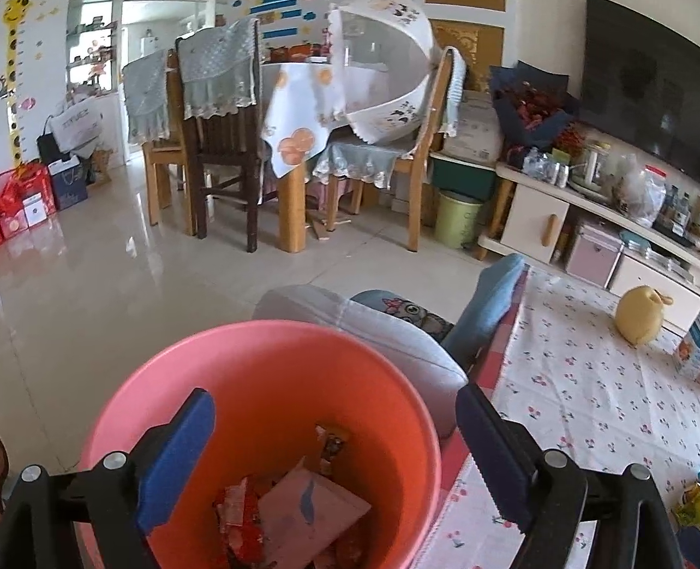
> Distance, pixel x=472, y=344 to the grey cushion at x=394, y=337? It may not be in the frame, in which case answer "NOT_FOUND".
108 millimeters
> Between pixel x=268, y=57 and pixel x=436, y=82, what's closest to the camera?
pixel x=436, y=82
